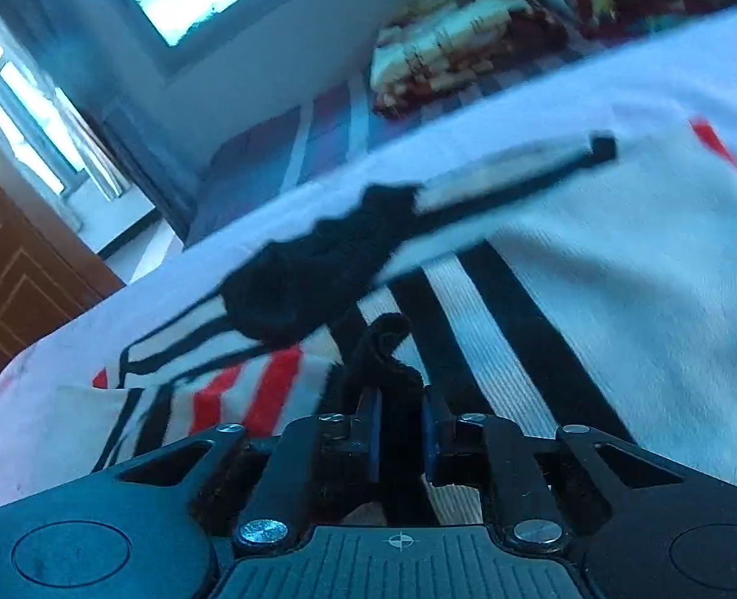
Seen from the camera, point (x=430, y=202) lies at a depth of 0.9 ft.
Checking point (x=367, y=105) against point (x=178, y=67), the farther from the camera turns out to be point (x=178, y=67).
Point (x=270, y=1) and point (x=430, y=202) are 5.2 ft apart.
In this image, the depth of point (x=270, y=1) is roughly 4.6 ft.
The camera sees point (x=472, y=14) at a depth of 3.1 ft.
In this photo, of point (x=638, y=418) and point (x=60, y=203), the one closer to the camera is point (x=638, y=418).
